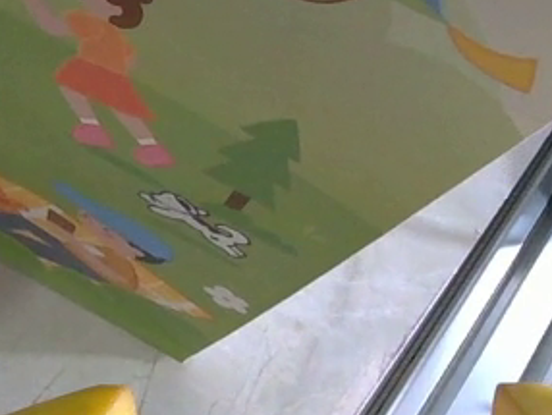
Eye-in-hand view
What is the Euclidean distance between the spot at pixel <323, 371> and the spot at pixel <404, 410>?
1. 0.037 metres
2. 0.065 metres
1

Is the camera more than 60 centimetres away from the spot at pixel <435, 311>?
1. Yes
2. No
2

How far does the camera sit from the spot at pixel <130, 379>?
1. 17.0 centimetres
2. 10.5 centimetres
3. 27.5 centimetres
3

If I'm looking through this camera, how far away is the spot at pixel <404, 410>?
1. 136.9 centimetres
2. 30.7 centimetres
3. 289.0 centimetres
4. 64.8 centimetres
2

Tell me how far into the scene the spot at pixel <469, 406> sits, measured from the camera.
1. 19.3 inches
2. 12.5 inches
2

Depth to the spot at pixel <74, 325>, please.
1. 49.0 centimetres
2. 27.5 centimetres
2

